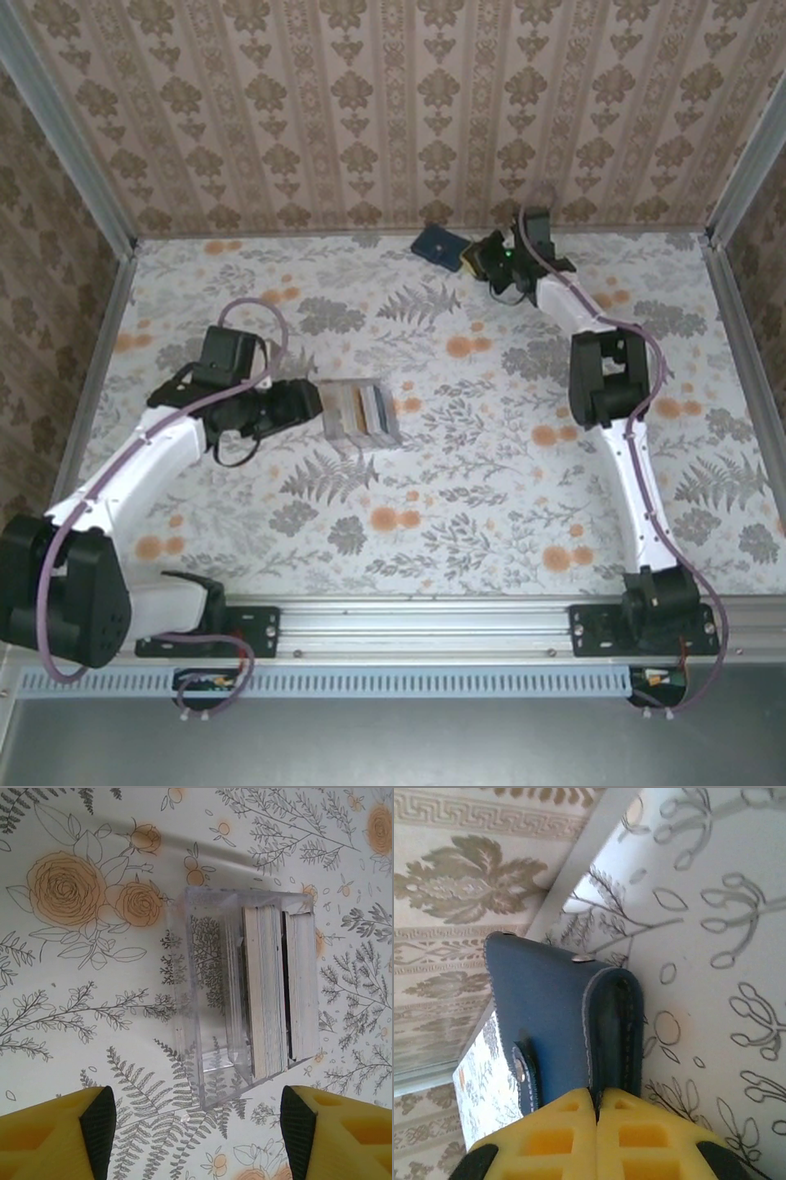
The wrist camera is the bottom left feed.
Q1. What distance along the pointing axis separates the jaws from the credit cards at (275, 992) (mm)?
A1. Along where the gripper points, the separation between its tips and the credit cards at (275, 992) is 71 mm.

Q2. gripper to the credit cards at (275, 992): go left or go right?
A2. To grasp the credit cards at (275, 992), the jaws have to slide right.

